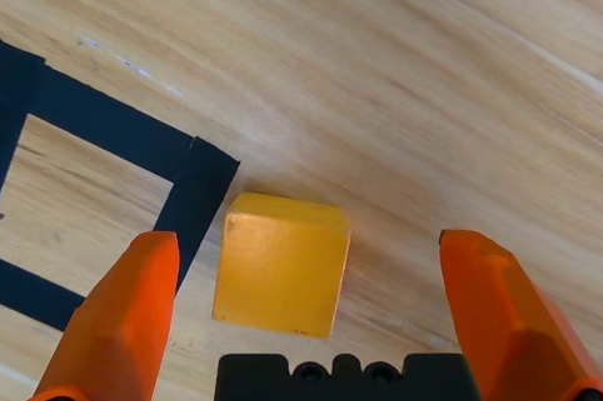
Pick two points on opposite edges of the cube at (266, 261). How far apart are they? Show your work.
True size ≈ 4.0 cm
Edge pixels: (220, 254), (342, 274)
Size in the image = √((342 − 220)² + (274 − 254)²) = 124 px
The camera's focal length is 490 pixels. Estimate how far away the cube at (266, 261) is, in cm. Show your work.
Depth = focal length × true size / size in the image = 490 × 4.0 / 124 = 15.8 cm
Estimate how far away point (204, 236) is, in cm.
19.7
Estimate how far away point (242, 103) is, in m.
0.18
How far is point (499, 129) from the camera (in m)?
0.18
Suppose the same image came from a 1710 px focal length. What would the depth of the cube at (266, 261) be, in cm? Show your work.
Depth = focal length × true size / size in the image = 1710 × 4.0 / 124 = 55.2 cm
